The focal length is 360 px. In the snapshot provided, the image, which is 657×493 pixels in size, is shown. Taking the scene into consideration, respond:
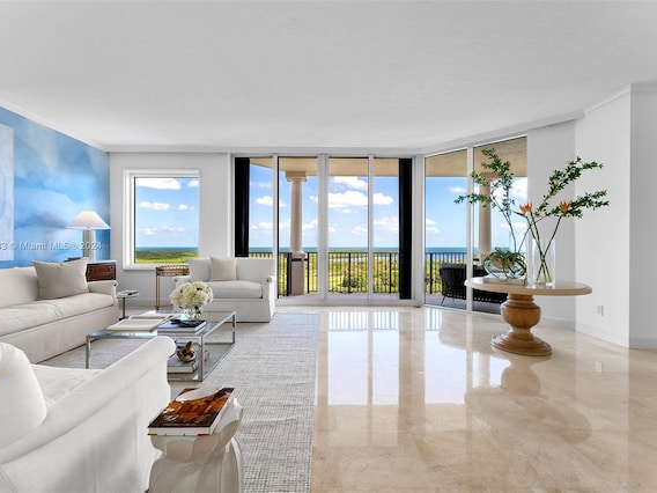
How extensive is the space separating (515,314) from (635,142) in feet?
7.15

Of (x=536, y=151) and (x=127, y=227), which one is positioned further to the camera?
(x=127, y=227)

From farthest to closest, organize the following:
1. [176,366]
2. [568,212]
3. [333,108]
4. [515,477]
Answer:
[333,108] > [568,212] > [176,366] > [515,477]

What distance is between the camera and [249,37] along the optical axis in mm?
2754

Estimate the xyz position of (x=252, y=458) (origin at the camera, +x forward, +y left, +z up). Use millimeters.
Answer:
(1763, 373, -1040)

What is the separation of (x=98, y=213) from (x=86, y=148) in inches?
39.3

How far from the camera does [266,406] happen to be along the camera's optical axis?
2.33m

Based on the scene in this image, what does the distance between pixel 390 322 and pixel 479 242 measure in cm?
204

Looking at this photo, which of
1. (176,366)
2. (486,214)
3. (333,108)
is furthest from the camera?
(486,214)

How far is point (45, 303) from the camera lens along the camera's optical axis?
3401mm

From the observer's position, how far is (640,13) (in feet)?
8.18

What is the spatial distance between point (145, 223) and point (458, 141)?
545 centimetres

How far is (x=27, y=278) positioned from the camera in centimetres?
364

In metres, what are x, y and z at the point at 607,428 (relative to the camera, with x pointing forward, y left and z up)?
(2.08, -1.59, -1.04)

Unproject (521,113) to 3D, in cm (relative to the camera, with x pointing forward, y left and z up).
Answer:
(445, -235, 162)

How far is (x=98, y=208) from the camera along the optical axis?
5728 mm

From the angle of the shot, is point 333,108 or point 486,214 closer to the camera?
point 333,108

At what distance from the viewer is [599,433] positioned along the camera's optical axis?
2.03 m

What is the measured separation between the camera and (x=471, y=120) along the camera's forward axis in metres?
4.73

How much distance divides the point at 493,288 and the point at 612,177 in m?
2.00

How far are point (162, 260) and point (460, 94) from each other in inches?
211

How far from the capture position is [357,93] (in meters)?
3.77

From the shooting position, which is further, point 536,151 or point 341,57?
point 536,151
